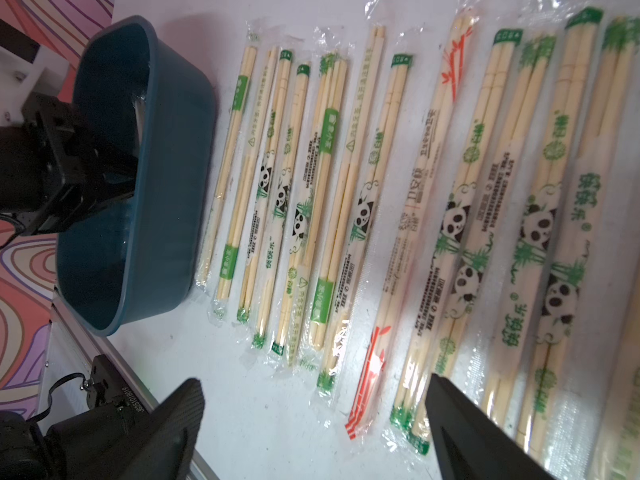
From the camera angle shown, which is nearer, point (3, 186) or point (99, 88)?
point (3, 186)

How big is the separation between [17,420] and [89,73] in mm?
327

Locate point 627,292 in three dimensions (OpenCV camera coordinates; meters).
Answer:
(0.125, 0.020, 0.109)

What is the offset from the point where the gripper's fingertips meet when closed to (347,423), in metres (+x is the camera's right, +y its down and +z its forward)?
(0.016, 0.059, 0.078)

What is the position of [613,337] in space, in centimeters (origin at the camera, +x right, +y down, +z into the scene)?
(12.2, 3.8, 11.1)

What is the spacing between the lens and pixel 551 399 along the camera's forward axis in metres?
0.119

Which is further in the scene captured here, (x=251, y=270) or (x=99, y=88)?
(x=99, y=88)

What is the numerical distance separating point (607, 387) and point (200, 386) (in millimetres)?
162

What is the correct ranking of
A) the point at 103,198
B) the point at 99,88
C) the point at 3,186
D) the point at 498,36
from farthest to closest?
the point at 99,88 > the point at 103,198 > the point at 3,186 > the point at 498,36

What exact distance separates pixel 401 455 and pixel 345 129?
190 mm

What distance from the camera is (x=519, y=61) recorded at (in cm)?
13.1

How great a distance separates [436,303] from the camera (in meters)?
0.145

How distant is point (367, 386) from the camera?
16.2 centimetres

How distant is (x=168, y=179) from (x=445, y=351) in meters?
0.233

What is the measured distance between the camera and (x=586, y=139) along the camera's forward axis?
0.116m

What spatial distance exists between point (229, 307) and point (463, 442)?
0.664 feet

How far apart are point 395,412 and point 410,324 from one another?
48 millimetres

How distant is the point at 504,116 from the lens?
0.134 m

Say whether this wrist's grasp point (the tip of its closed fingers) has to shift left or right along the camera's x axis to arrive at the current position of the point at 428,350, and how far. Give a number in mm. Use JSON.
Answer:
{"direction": "right", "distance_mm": 58}

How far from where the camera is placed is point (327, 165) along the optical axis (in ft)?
0.606

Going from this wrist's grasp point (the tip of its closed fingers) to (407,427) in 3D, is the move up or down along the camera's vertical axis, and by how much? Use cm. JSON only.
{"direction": "down", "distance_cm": 4.8}

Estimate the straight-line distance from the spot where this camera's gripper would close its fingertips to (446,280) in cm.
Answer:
8.7

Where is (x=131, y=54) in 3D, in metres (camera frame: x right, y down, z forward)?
(-0.187, -0.172, 0.267)

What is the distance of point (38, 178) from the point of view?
19.7cm

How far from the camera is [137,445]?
2.56 inches

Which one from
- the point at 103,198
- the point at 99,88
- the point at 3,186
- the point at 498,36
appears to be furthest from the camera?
the point at 99,88
